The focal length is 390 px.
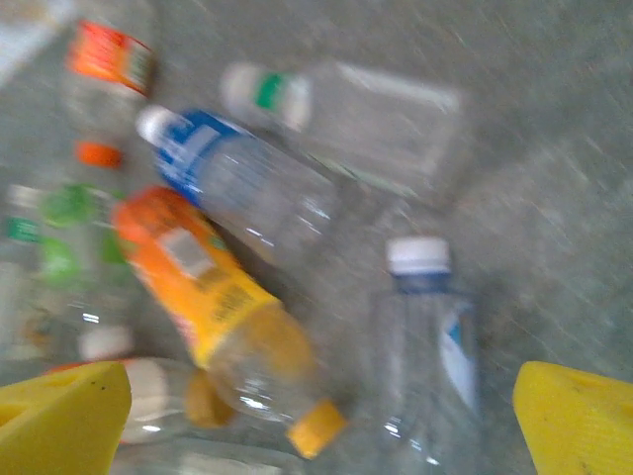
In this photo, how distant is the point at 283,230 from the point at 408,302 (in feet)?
0.277

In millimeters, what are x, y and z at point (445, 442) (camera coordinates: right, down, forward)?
(69, 115, 211)

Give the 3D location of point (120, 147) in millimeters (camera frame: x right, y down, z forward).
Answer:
(-184, -79, 352)

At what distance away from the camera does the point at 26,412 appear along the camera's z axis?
6.7 centimetres

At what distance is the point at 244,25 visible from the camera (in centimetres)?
32.4

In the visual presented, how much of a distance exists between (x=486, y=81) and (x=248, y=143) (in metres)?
0.155

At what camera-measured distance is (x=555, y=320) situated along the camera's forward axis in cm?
21.0

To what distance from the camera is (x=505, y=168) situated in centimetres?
23.0

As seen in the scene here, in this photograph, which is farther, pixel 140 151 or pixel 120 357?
pixel 140 151

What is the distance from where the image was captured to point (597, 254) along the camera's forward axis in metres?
0.207

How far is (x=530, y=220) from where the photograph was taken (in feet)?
0.727

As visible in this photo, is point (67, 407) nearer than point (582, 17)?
Yes

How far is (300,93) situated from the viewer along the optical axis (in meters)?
0.245

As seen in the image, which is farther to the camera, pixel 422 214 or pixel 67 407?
pixel 422 214

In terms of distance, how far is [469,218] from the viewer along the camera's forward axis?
9.25 inches

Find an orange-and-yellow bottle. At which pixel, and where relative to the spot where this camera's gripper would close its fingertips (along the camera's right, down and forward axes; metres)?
(218, 297), offset (-0.062, 0.003, 0.139)

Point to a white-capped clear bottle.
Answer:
(425, 336)

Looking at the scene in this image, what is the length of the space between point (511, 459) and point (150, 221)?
0.260m

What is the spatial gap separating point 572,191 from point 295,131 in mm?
167

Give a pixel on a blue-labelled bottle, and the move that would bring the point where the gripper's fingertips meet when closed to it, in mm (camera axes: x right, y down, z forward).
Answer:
(237, 178), offset (-51, -69, 143)
